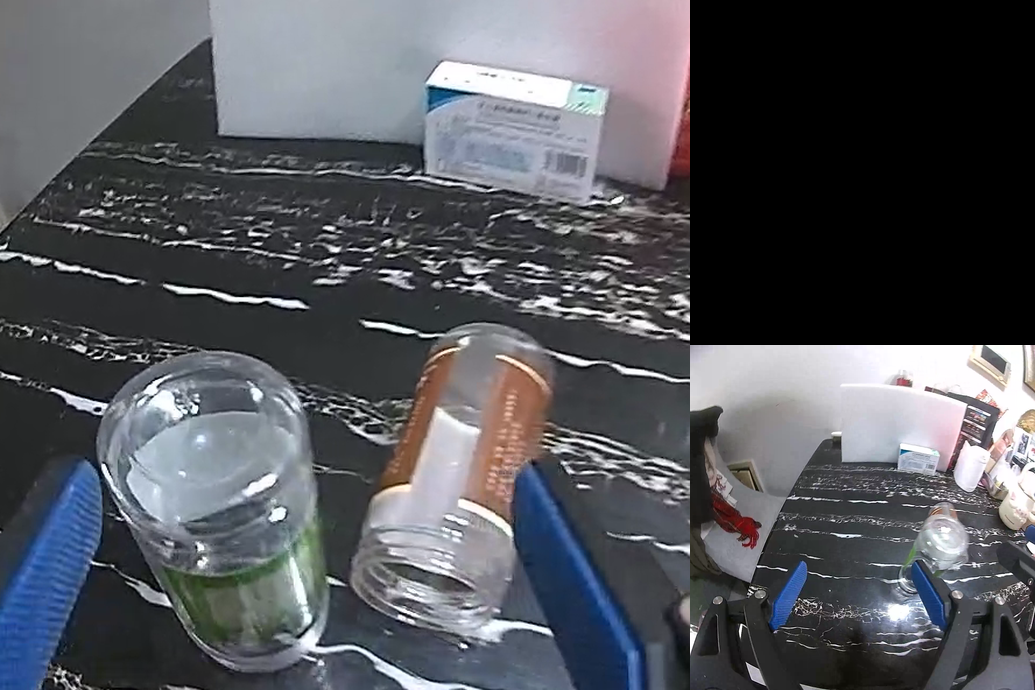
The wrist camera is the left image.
How wide is the small box located at [515, 130], for grasping purposes? Answer in cm.

8.4 centimetres

Depth-wise, which is further back, the brown cup located at [454, 475] or the black marble table located at [659, 308]?

the black marble table

Is the small box located at [515, 130] nearer to the camera than the green cup located at [218, 516], or the other way round?

the green cup

